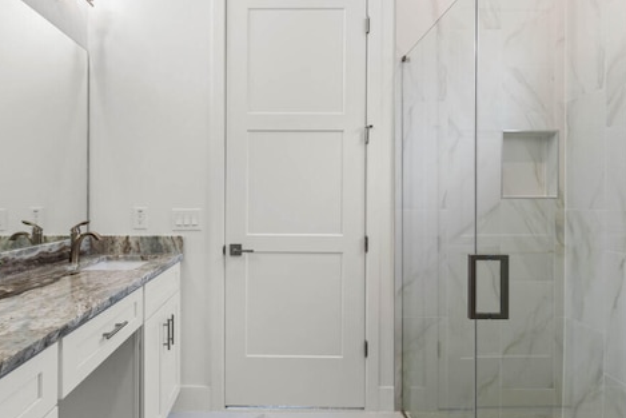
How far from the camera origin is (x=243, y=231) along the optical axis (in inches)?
101

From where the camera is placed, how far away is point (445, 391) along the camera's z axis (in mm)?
2113

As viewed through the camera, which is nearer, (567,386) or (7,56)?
(567,386)

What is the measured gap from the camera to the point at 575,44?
1.43 m

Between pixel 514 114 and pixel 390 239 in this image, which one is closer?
pixel 514 114

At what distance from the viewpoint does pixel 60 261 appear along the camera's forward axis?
2.22 metres

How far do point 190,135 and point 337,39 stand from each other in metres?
0.99

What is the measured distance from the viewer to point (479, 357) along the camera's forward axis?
1.80 m

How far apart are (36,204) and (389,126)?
1865 millimetres

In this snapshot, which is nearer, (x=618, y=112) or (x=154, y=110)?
(x=618, y=112)

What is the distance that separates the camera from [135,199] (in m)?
2.50

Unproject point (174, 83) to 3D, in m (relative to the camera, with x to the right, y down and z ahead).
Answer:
(-0.79, -0.71, 2.49)

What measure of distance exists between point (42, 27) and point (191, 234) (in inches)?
50.2

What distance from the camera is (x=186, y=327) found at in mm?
2531

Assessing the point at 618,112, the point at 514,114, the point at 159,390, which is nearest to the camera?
the point at 618,112

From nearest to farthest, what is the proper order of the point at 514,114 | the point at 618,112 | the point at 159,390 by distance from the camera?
1. the point at 618,112
2. the point at 514,114
3. the point at 159,390

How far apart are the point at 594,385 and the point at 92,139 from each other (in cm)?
248

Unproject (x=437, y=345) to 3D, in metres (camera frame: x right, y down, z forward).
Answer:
(0.57, 0.63, 2.20)

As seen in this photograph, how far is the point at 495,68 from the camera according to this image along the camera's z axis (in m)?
1.66

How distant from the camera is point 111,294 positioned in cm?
148

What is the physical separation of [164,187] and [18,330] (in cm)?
152

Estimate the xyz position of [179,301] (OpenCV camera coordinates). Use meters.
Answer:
(-0.75, 0.51, 2.48)

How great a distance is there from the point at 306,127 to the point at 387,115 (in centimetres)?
46
